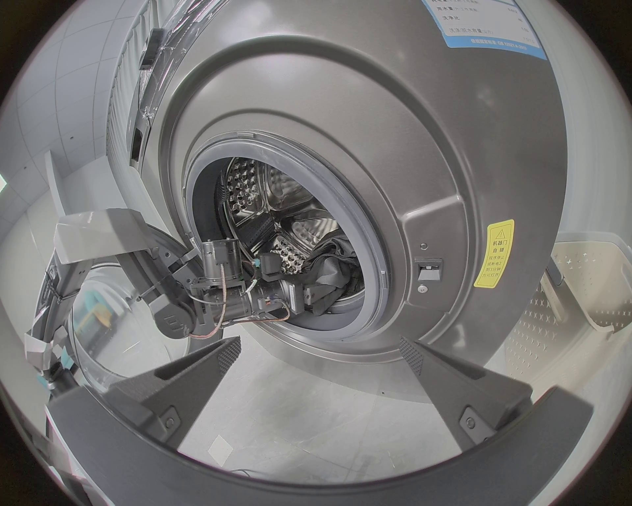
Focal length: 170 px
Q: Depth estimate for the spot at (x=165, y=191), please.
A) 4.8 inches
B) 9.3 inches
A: B)
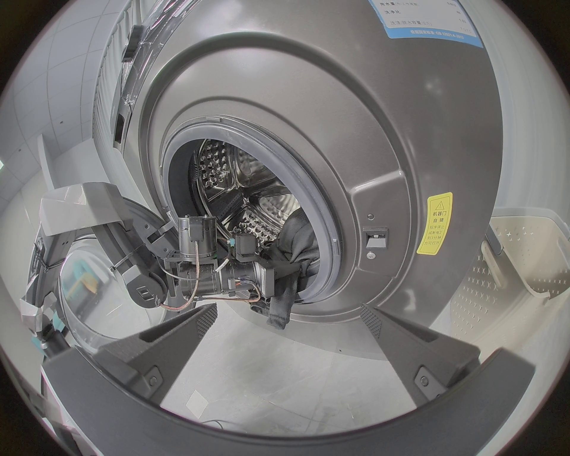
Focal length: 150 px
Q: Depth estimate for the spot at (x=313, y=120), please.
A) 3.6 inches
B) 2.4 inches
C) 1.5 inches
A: A)
